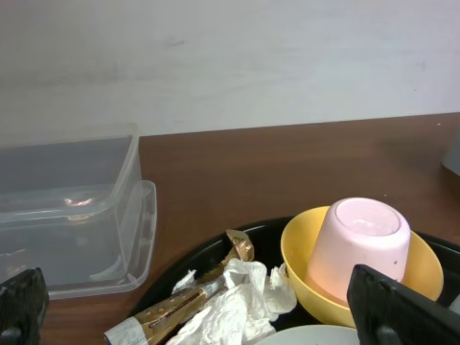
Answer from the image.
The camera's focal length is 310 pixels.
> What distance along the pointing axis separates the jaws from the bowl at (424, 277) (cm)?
It's 11 centimetres.
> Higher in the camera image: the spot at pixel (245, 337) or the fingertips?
In the camera image, the fingertips appear higher than the spot at pixel (245, 337).
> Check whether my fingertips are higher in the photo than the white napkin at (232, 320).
Yes.
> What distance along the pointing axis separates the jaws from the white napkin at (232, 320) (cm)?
It's 9 centimetres.
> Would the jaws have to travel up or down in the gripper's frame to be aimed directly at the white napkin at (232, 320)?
In the gripper's frame, pointing straight at the white napkin at (232, 320) requires the gripper to move down.
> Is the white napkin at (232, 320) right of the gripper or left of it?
Hmm, right.
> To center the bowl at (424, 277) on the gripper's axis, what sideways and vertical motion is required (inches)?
The sideways and vertical offset from the gripper's axis to the bowl at (424, 277) is 7 inches to the right and 4 inches down.
